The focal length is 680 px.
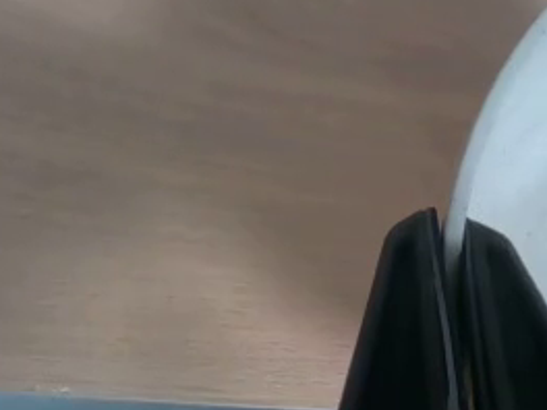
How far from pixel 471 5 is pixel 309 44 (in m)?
0.053

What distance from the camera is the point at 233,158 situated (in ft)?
0.547

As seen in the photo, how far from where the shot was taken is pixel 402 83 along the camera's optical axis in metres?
0.183

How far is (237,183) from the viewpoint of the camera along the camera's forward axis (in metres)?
0.165

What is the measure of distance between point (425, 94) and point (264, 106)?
0.149 feet

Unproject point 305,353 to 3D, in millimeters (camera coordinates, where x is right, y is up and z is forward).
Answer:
(8, -37, 166)

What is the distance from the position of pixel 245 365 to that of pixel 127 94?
6.9cm

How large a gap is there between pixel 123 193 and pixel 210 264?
24 millimetres

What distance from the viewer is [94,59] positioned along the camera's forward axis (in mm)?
166

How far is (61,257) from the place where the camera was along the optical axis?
15.3 cm

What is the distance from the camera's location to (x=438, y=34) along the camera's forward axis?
19.0 centimetres

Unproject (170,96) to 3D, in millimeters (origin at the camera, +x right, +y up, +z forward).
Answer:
(-23, 25, 167)

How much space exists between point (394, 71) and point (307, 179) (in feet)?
0.134

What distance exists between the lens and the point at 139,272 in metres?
0.156

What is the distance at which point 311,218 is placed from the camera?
167 mm

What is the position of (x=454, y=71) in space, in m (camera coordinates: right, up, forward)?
(0.051, 0.038, 0.188)

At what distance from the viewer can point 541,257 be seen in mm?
153

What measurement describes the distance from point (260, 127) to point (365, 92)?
0.031 meters
